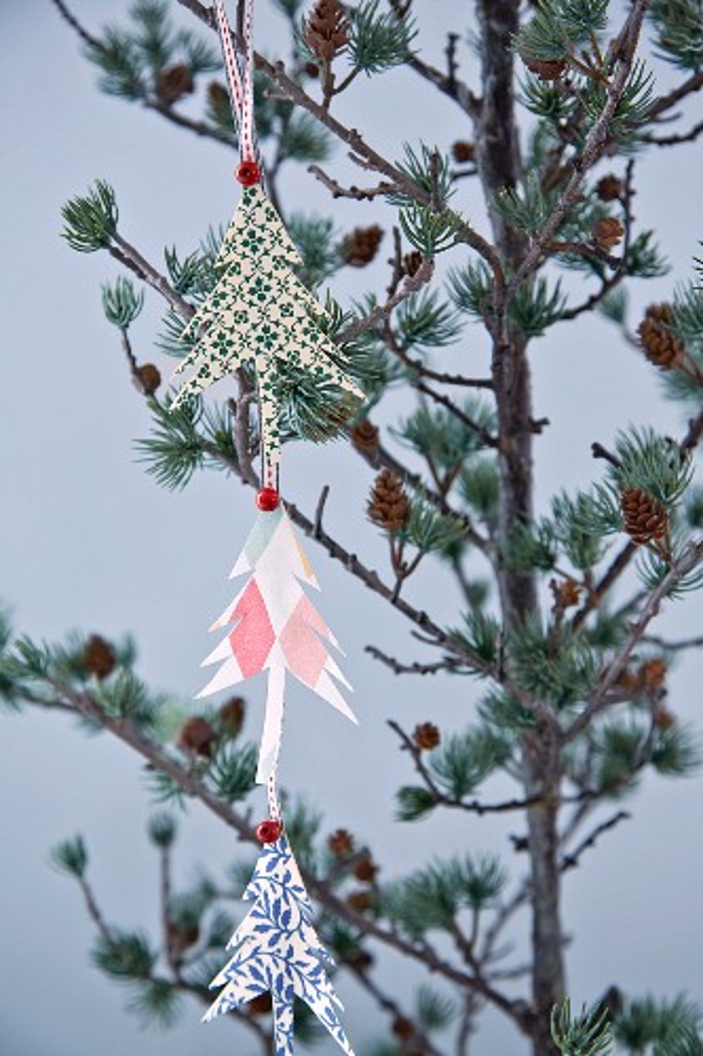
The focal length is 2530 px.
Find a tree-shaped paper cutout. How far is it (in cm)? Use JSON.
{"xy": [275, 630], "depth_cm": 93.1}
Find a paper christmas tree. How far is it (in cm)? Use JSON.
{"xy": [258, 317], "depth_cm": 92.3}
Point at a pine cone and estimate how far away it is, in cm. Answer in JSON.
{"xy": [659, 338], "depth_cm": 104.2}
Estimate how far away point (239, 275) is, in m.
0.925
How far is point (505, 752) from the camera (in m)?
1.211
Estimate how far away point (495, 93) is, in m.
1.094
